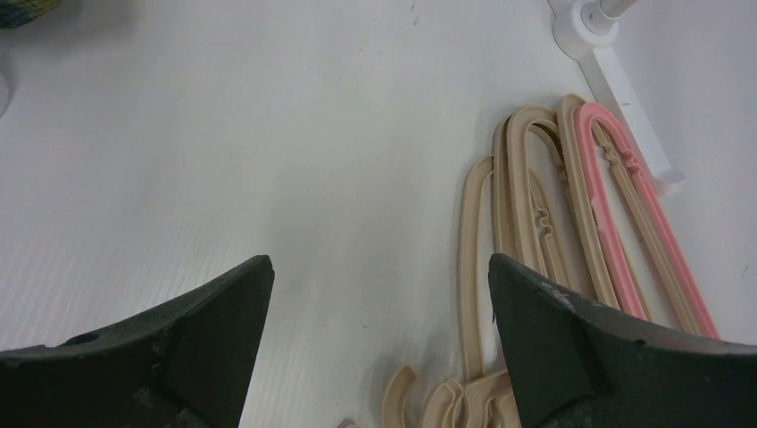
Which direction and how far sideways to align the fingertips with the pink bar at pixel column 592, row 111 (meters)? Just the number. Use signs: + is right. 0.197
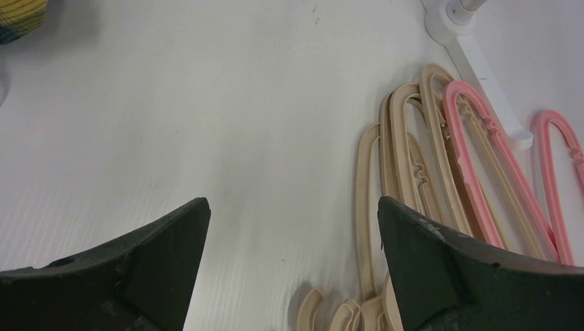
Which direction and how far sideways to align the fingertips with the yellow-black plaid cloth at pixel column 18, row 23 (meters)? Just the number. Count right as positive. -0.191
